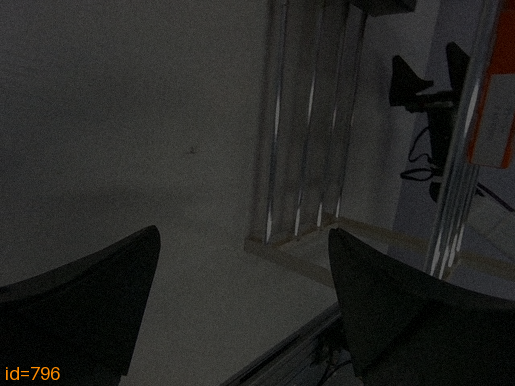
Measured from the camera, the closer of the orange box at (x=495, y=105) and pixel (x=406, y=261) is the orange box at (x=495, y=105).
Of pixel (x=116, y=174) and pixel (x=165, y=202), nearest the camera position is pixel (x=116, y=174).
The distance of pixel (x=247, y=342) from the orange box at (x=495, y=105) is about 37.6 cm.
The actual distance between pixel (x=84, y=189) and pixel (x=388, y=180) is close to 67.5 cm.
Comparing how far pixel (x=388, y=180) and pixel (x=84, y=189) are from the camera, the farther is pixel (x=388, y=180).
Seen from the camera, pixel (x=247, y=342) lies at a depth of 42.3 cm.
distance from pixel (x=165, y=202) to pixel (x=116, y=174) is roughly 5.1 cm
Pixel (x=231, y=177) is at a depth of 32.7 cm.
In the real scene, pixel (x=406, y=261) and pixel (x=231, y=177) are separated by 75.6 cm, point to point.
